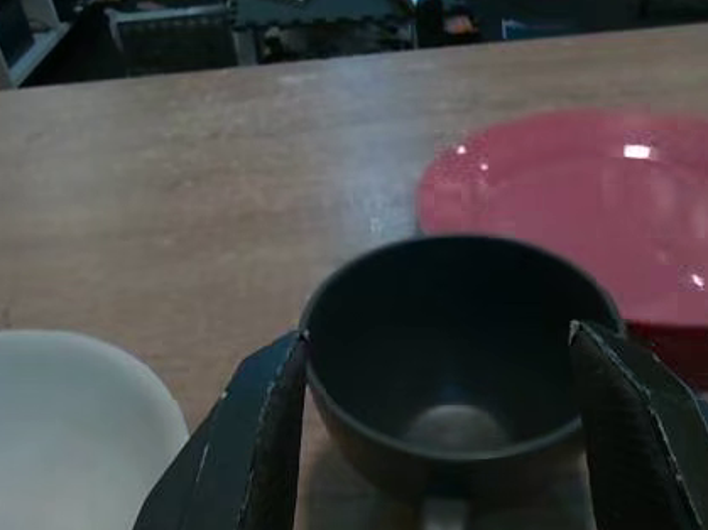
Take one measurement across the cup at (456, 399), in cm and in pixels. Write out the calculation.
Actual size ≈ 8.7 cm
Edges: (317, 290), (554, 476)
Size in pixels = √((554 - 317)² + (476 - 290)²) = 301 px
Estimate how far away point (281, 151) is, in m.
0.42
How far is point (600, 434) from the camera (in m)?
0.09
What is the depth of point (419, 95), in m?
0.48
